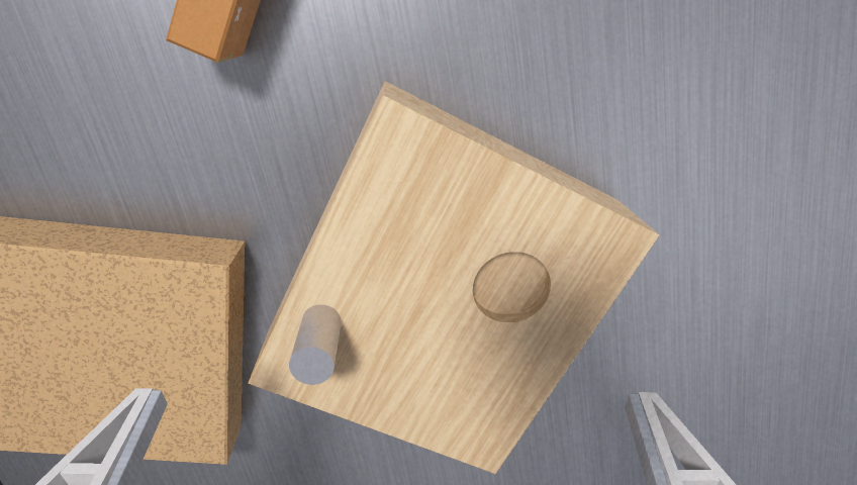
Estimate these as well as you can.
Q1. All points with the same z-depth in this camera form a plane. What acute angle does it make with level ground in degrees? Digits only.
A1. 22

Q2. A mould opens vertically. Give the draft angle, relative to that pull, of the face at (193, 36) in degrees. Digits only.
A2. 90

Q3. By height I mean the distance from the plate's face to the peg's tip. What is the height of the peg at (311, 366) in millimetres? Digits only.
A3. 24

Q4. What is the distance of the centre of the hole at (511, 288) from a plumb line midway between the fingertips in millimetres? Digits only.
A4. 37

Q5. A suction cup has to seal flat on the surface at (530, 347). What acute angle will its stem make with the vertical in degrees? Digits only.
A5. 0

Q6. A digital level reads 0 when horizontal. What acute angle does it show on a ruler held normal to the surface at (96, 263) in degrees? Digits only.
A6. 90

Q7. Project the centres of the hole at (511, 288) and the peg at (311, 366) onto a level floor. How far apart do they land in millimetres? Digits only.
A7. 60

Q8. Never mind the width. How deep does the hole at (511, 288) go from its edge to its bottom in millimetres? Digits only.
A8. 6

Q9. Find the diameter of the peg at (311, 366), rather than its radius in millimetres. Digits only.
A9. 12

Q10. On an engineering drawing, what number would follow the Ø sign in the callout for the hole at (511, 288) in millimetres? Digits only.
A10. 24

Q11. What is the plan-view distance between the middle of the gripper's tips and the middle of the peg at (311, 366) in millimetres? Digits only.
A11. 27

